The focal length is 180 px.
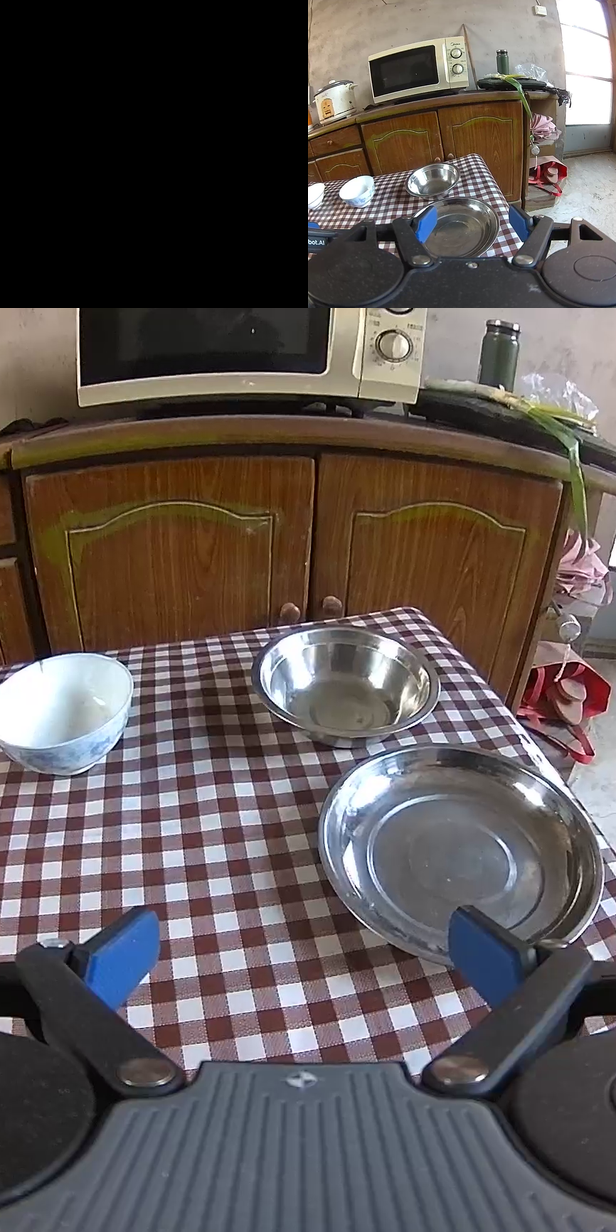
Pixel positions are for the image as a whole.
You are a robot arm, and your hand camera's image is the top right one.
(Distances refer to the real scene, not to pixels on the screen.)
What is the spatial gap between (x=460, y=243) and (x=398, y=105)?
596 mm

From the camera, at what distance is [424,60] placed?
0.697 m

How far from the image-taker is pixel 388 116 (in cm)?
71.1

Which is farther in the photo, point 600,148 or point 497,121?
point 600,148

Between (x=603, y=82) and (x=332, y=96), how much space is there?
2338 mm

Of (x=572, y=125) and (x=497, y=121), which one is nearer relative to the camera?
(x=497, y=121)

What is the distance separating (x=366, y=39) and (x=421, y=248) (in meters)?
1.436

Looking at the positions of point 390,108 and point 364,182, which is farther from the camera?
point 390,108

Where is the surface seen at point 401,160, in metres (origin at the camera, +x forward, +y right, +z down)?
(0.787, -0.278, 0.029)

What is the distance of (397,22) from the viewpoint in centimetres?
93.3

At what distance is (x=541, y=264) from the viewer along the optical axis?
49 mm

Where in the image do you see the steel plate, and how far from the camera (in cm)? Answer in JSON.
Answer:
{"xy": [469, 228], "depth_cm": 37.4}

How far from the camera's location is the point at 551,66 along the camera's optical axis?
1.097 metres

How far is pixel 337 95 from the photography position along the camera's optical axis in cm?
77.6

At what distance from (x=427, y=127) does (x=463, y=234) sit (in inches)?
19.72

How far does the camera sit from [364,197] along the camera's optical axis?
1.467ft

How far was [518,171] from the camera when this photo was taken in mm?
845

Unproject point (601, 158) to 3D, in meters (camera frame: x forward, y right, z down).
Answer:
(1.410, 1.434, 0.020)
